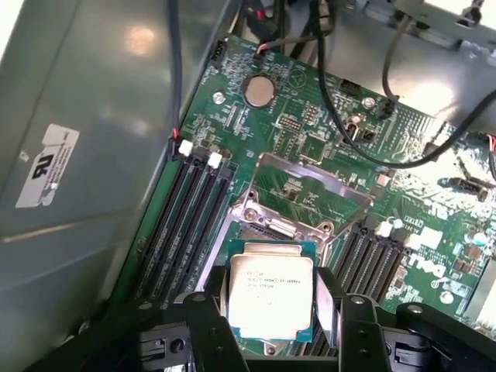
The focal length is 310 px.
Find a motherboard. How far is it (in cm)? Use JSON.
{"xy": [311, 146], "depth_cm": 20.9}
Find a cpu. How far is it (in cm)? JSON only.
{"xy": [269, 297], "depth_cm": 14.2}
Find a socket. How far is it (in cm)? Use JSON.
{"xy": [259, 231], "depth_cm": 20.7}
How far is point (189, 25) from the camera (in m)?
0.163
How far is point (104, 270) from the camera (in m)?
0.202
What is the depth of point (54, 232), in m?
0.126
